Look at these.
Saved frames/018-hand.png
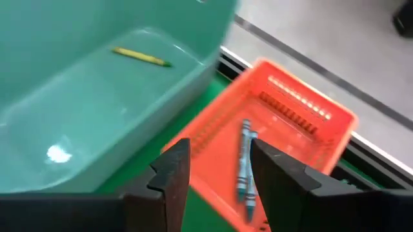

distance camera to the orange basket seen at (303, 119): 24 centimeters
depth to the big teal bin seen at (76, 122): 24 centimeters
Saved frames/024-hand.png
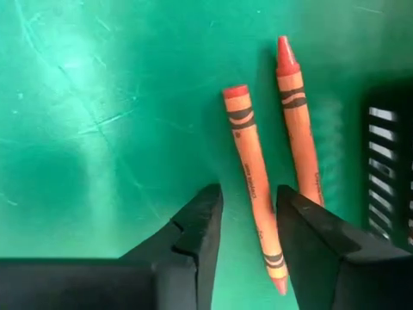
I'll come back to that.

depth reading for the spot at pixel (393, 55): 10 centimeters
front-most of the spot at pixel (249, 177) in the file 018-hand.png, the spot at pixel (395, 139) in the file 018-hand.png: The spot at pixel (249, 177) in the file 018-hand.png
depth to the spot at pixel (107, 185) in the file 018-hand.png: 21 centimeters
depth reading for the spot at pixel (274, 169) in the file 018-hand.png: 8 centimeters
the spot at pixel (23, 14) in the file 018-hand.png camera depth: 21 centimeters
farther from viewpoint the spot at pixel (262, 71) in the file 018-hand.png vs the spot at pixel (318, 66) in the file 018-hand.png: The spot at pixel (318, 66) in the file 018-hand.png
